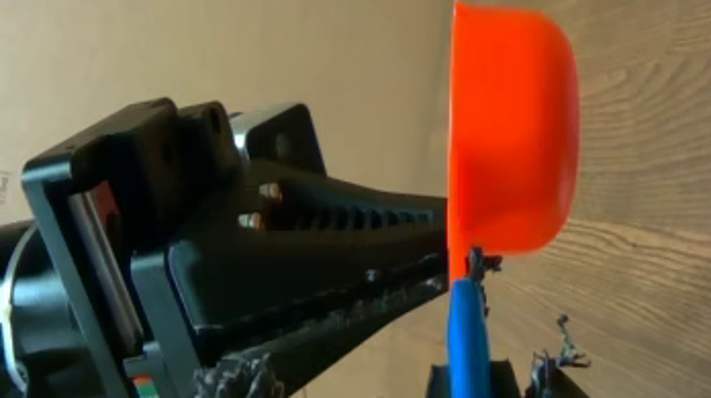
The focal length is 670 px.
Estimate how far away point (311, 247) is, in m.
0.157
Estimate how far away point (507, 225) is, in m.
0.148
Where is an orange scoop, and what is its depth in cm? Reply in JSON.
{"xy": [515, 109], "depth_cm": 14.5}
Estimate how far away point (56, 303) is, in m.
0.163
